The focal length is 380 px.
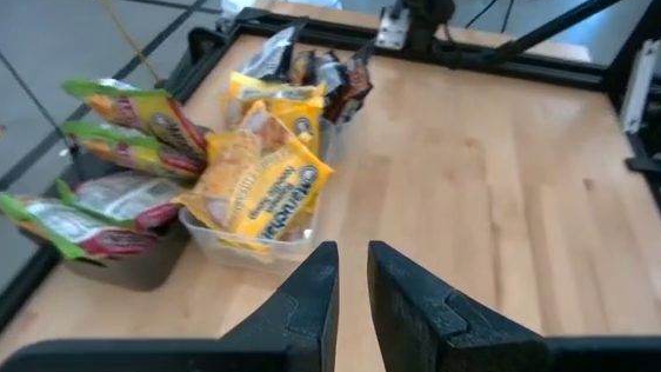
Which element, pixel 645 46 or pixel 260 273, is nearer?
pixel 260 273

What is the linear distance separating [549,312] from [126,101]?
492 mm

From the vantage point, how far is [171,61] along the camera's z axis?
80.40 inches

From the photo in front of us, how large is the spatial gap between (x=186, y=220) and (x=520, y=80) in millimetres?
615

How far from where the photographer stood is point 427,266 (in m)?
0.436

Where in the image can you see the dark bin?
(131, 267)

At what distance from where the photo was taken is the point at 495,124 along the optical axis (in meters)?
0.606

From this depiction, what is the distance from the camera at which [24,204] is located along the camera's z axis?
0.337 m

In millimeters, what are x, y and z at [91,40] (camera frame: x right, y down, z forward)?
(-1372, -832, 2139)

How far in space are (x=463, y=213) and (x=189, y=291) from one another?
0.341 metres

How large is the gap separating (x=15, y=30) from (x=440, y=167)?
106.28 inches

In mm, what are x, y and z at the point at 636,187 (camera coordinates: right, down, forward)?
(429, 3, 537)

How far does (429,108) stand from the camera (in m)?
0.622

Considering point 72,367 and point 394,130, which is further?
point 394,130

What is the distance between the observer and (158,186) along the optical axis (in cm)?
41.0

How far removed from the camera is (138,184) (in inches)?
15.80

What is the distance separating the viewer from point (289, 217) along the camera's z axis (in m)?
0.415

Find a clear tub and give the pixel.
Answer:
(251,245)

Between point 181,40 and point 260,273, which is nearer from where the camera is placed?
point 260,273
